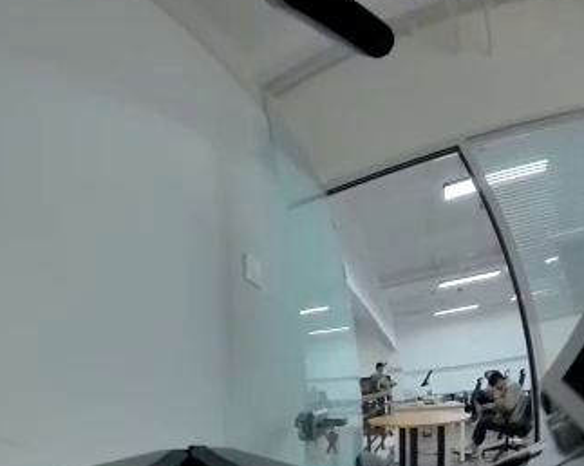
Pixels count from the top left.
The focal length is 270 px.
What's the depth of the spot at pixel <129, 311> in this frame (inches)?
15.1

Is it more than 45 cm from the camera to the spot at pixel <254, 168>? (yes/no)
yes

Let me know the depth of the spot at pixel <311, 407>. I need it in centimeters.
67.7

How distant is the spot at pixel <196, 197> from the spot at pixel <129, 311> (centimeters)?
37.6

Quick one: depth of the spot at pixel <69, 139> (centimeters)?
39.2

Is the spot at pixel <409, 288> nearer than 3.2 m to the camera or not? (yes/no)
no

